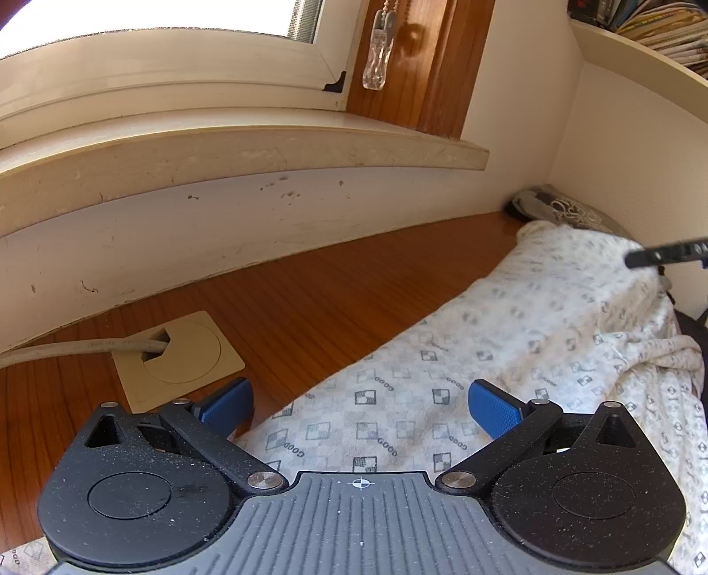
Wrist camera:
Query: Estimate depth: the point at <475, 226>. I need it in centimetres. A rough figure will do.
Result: 43 centimetres
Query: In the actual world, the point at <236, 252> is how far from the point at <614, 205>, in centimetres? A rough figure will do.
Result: 84 centimetres
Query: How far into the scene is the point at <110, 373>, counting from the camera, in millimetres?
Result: 132 millimetres
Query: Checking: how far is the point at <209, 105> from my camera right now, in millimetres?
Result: 222 millimetres
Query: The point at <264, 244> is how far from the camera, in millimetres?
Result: 238 millimetres
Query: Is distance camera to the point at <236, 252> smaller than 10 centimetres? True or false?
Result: false
